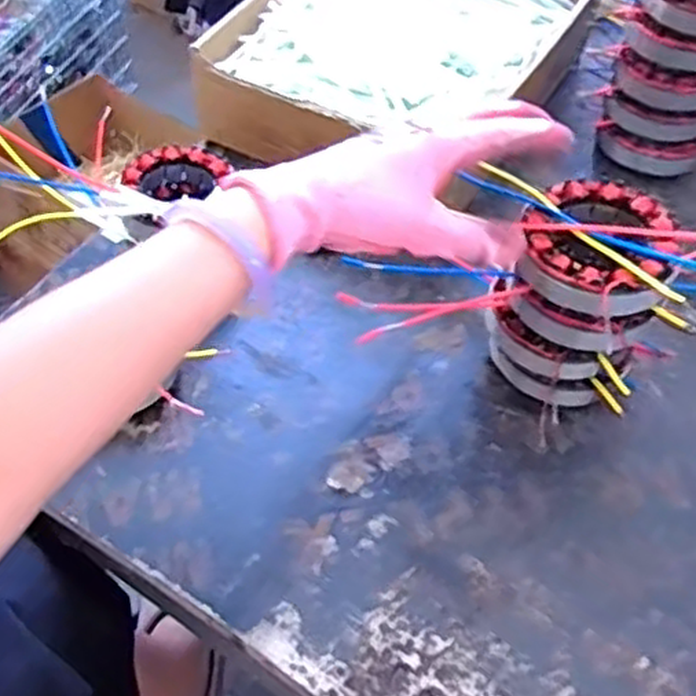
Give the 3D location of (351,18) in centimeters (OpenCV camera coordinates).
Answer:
(0.3, -27.7, 67.8)

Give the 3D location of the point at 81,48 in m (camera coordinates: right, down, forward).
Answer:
(-0.446, -0.502, 1.315)

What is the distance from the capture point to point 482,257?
42.4 centimetres

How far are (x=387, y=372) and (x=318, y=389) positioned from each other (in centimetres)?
4.8

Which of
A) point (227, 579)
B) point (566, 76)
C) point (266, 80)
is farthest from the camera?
point (566, 76)

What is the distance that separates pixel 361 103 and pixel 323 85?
0.111 feet

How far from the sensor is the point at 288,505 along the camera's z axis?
49.8cm

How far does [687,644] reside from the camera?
464mm

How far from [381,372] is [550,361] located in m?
0.11

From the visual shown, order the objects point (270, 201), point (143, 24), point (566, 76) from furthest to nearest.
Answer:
point (143, 24), point (566, 76), point (270, 201)

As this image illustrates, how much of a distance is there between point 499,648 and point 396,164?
0.26 m

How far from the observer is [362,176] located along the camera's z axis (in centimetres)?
39.2

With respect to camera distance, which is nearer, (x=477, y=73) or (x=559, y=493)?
(x=559, y=493)

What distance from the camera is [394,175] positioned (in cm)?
39.6

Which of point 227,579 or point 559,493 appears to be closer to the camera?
point 227,579

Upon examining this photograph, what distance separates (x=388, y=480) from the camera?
51.1 cm

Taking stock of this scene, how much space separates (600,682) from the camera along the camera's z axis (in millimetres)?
449

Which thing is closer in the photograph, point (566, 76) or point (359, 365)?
point (359, 365)

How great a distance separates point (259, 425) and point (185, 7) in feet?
2.65

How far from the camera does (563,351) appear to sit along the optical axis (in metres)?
0.50

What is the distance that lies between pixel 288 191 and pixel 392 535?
218 millimetres

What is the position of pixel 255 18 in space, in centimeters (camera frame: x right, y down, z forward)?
(-7.8, -27.8, 67.3)

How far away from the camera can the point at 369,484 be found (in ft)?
1.67
